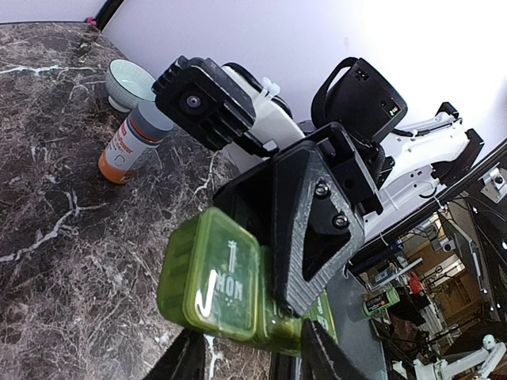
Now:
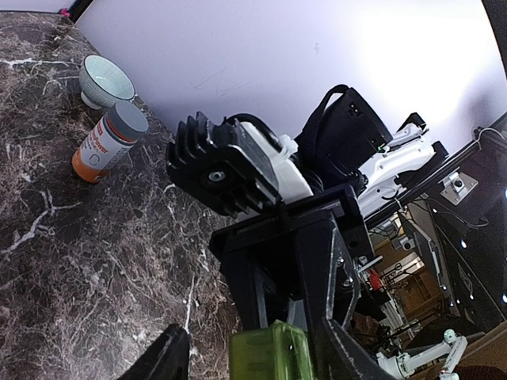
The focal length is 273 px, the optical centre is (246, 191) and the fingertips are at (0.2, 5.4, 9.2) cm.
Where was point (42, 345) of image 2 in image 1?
[58, 343]
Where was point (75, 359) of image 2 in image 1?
[92, 359]
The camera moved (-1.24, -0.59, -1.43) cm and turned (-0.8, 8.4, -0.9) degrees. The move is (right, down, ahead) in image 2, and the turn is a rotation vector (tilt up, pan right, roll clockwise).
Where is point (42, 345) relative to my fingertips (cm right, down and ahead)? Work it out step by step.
Match in image 1: (58, 343)
Lens distortion: too large to triangulate
Depth by eye ≈ 15.9 cm
Right of the camera ≈ -17.3 cm
Down from the camera ≈ 13.1 cm
Offset = (right, down, depth) - fingertips = (-17.3, 13.1, 15.9) - (0.2, 5.4, 9.2) = (-17.5, 7.7, 6.7) cm
If I closed now, would that point be between the fingertips? no
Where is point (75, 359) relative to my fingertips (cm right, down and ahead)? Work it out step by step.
Match in image 1: (92, 359)
Lens distortion: too large to triangulate
Depth by eye ≈ 17.7 cm
Right of the camera ≈ -15.3 cm
Down from the camera ≈ 15.1 cm
Offset = (right, down, depth) - fingertips = (-15.3, 15.1, 17.7) - (0.2, 5.4, 9.2) = (-15.5, 9.7, 8.5) cm
If I closed now, would that point be between the fingertips? no
